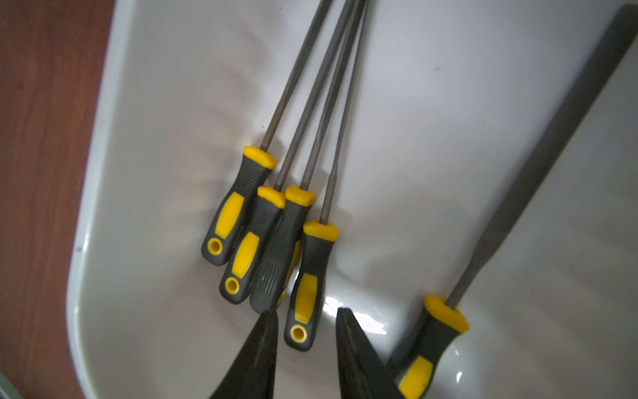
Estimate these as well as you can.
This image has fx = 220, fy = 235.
what is distance of pixel 292,41 to the camera
In inches, please. Answer in a sentence.
I'd say 4.1 in.

what is distance of pixel 241,94 to the camera
In inches, please. Answer in a sentence.
I'd say 4.3 in.

what is distance of pixel 284,199 to the camera
In inches, please. Answer in a sentence.
I'd say 4.4 in.

what is distance of pixel 322,270 to the camera
In inches, please. Answer in a sentence.
I'd say 4.4 in.

what is distance of pixel 290,230 to the camera
In inches, please. Answer in a sentence.
I'd say 4.4 in.

what is distance of pixel 511,80 to the camera
In inches, please. Answer in a sentence.
I'd say 3.3 in.

Check: pixel 312,241 nearer than 3.4 in to camera? True or false?
false

